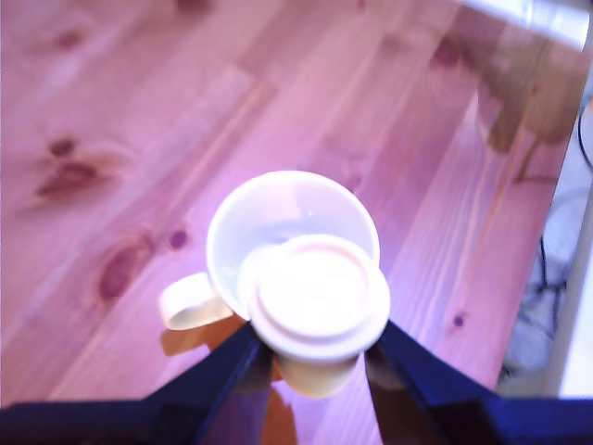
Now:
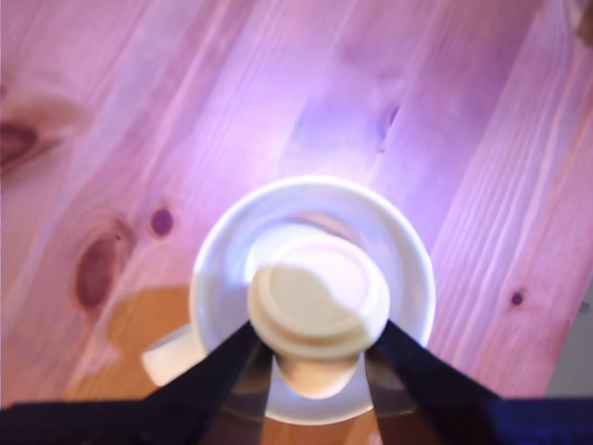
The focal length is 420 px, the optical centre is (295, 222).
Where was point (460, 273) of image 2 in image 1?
[411, 297]
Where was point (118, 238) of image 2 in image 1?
[141, 248]
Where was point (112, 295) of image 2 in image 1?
[128, 291]
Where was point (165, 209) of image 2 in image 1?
[183, 230]
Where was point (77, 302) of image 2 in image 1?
[97, 294]
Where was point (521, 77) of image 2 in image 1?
[449, 166]
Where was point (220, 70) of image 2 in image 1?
[236, 144]
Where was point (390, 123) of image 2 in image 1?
[355, 187]
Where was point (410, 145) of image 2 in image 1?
[371, 202]
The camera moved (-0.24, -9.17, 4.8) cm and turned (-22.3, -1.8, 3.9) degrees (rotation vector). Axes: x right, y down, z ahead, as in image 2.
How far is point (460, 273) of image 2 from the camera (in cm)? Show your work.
In image 1: (411, 297)
Lens distortion: small
Corrected for the turn = (411, 297) rotated by (22.3, 1.8, -3.9) degrees = (426, 123)
Parallax in y = 123 - 273 = -150 px
Pixels from centre = 123 - 222 = -99 px
Depth = (focal length * move down - pixels from centre * move ahead) / parallax = (420 * (-9.17) - (-99) * 4.8) / (-150) = (-3851.4 - (-475.2)) / (-150) = -3376.2 / (-150) = 22.5 cm
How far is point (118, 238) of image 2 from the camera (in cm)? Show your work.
In image 1: (141, 248)
Lens distortion: small
Corrected for the turn = (141, 248) rotated by (22.3, 1.8, -3.9) degrees = (145, 91)
Parallax in y = 91 - 238 = -147 px
Pixels from centre = 91 - 222 = -131 px
Depth = (focal length * move down - pixels from centre * move ahead) / parallax = (420 * (-9.17) - (-131) * 4.8) / (-147) = (-3851.4 - (-628.8)) / (-147) = -3222.6 / (-147) = 21.9 cm
